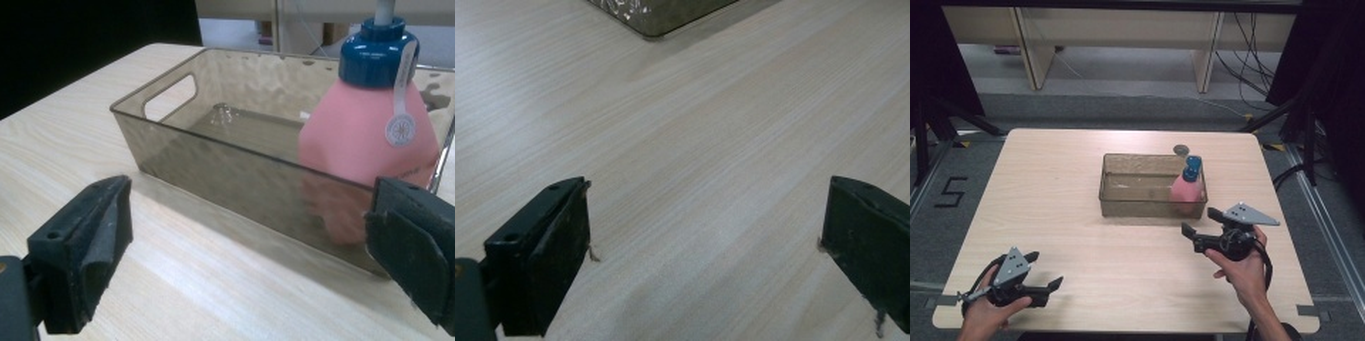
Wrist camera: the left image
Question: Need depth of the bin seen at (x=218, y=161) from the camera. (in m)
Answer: 0.227 m.

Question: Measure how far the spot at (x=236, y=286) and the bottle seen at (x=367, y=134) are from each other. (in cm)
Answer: 13.0 cm.

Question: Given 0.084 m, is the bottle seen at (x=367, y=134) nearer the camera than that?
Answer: No.

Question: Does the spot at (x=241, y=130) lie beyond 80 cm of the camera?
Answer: No.

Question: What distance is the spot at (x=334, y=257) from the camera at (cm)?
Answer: 22.0 cm.

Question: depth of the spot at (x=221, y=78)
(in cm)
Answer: 38.2 cm.

